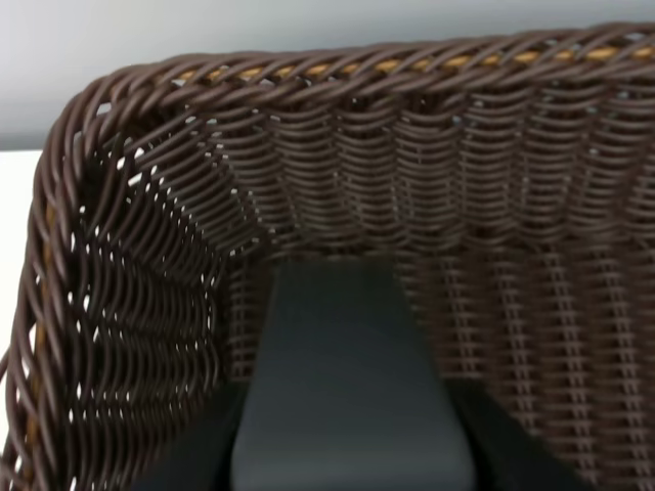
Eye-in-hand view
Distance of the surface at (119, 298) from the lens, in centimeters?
around 20.5 cm
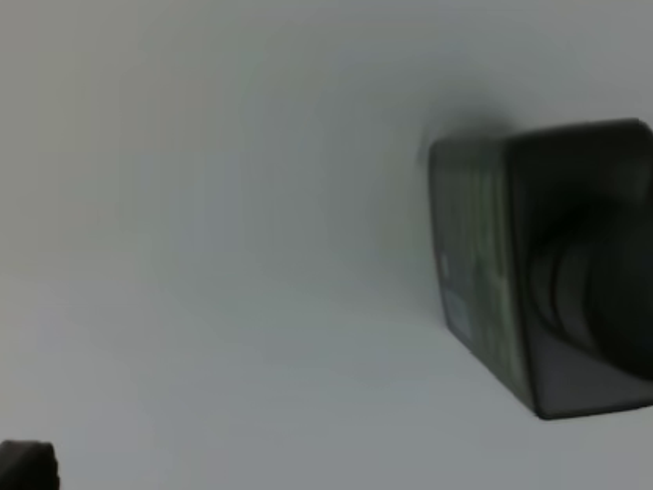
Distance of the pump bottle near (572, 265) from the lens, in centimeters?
around 18.6 cm
